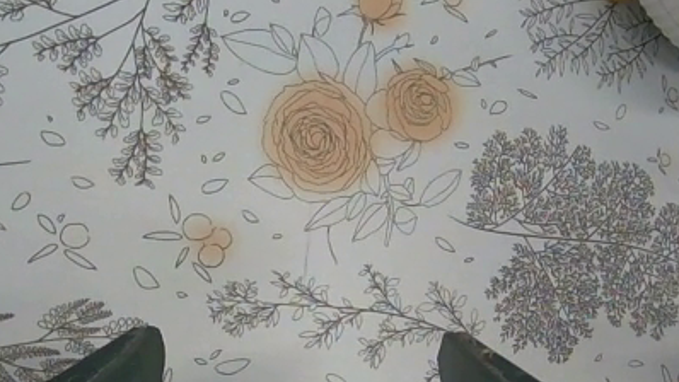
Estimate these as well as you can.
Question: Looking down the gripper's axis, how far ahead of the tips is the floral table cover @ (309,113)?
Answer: 10.1 centimetres

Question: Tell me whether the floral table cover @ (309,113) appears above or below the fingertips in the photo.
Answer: Above

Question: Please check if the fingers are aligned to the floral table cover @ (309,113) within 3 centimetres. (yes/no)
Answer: Yes

